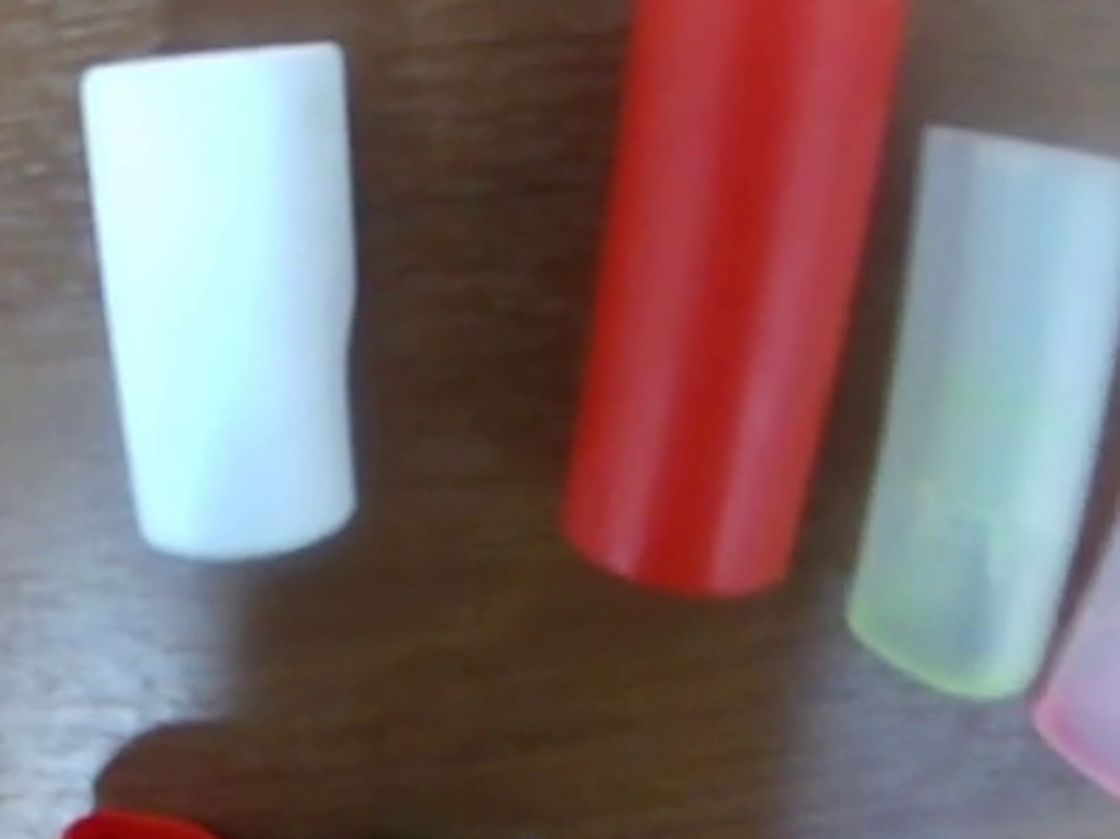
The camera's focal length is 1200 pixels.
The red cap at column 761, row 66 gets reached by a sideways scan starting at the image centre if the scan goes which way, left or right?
right
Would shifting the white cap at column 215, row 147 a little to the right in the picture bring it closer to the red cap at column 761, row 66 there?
yes
